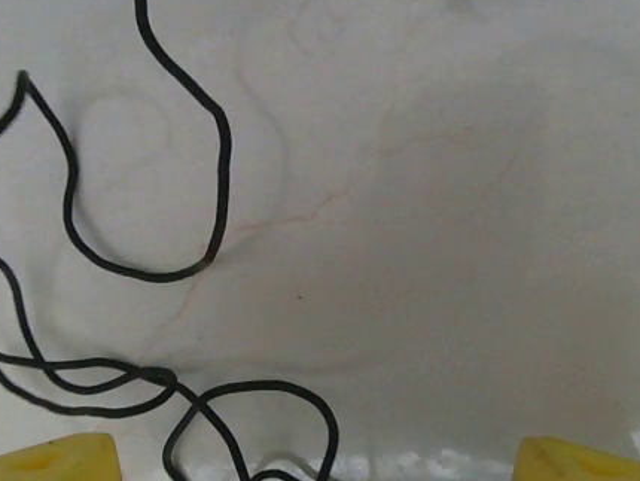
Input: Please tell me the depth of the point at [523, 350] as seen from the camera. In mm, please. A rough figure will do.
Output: 103
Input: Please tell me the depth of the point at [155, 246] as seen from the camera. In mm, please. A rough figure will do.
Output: 115
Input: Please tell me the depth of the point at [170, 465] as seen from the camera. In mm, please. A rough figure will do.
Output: 122
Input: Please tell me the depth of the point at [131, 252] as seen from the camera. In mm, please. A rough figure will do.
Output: 117
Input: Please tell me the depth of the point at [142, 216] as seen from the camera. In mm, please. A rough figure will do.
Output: 115
